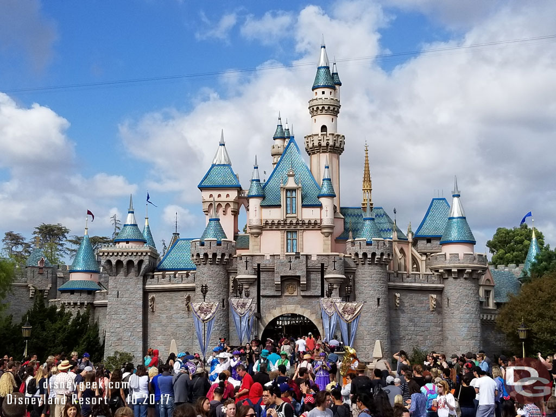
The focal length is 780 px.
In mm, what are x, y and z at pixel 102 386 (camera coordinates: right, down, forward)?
(-3323, 3375, 14805)

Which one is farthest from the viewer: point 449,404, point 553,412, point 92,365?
point 92,365

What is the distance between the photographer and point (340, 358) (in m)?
28.5

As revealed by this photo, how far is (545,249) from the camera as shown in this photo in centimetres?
4984

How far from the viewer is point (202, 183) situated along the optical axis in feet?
150

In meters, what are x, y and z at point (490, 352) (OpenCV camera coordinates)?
(11.85, 8.06, 43.59)

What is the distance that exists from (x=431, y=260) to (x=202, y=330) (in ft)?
42.6

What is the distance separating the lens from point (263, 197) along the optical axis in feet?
140

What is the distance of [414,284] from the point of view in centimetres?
4147

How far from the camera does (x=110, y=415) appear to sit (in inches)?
461

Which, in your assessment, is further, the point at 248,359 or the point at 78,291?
the point at 78,291

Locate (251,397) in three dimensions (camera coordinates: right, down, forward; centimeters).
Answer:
(-48, 338, 1393)

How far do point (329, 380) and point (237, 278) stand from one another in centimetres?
2349

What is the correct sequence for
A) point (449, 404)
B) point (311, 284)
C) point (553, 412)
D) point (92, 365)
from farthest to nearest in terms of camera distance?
point (311, 284) → point (92, 365) → point (449, 404) → point (553, 412)

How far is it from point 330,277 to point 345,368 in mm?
19516

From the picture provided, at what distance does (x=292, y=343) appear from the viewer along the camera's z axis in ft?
101

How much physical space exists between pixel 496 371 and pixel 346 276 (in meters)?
24.6

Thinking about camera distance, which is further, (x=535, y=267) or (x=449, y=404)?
(x=535, y=267)

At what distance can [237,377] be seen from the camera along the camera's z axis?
1670 centimetres

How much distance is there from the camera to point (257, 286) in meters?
40.0

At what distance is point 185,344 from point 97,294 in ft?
22.9

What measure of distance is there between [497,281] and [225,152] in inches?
738

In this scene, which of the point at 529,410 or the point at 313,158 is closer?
the point at 529,410
